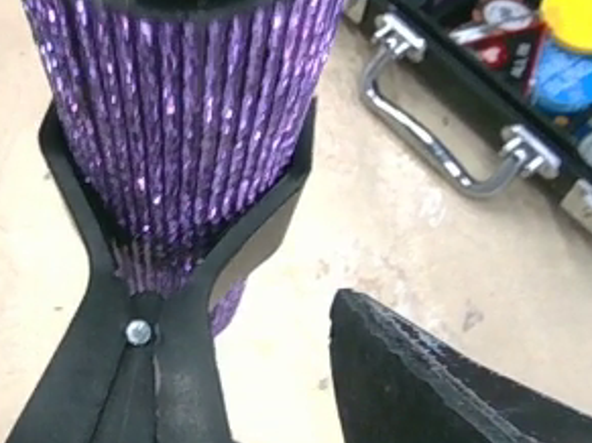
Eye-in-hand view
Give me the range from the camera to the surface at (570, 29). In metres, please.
0.536 m
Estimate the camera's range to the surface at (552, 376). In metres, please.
0.467 m
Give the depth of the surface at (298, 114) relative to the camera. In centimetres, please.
13.3 cm
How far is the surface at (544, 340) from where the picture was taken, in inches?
18.7 in
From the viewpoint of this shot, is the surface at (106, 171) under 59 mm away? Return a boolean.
false
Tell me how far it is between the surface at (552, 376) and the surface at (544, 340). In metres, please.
0.019 m
